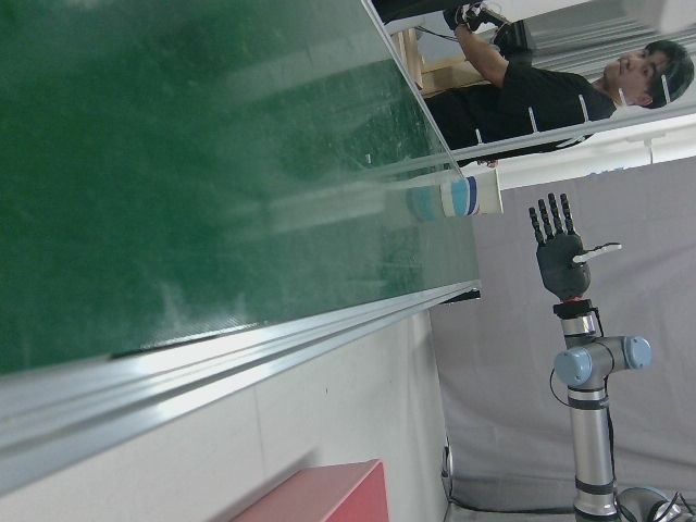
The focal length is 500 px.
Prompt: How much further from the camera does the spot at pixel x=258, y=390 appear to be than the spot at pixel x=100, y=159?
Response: Roughly 44.4 centimeters.

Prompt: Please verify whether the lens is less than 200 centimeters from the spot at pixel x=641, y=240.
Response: Yes

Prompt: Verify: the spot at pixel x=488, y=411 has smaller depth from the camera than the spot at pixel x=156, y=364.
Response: No

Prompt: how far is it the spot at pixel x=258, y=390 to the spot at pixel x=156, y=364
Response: Somewhere around 45.3 centimeters.

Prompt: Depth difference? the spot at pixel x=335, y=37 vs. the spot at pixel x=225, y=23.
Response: Estimated 13.9 centimeters.

